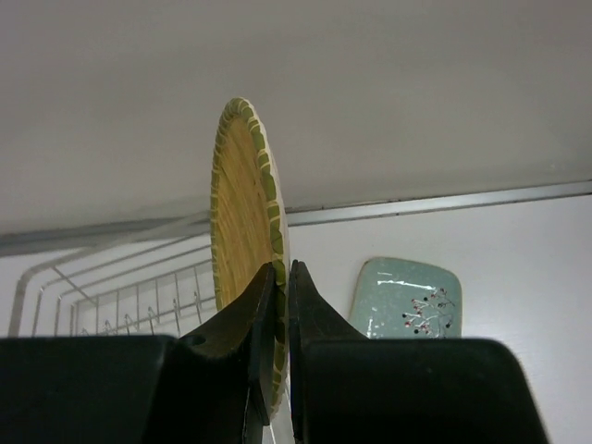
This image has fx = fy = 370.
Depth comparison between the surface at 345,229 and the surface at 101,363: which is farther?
surface at 345,229
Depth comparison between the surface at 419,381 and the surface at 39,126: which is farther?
surface at 39,126
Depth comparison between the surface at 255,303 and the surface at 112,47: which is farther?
surface at 112,47
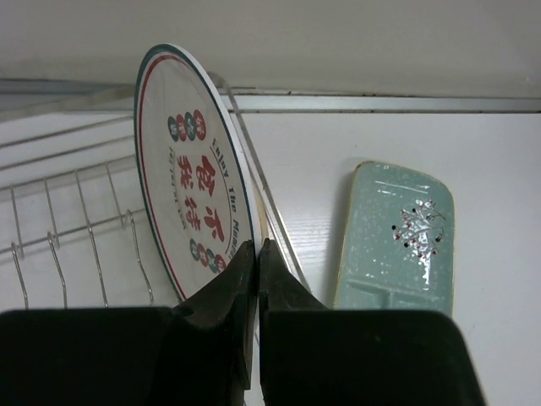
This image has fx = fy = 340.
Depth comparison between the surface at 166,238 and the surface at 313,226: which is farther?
surface at 313,226
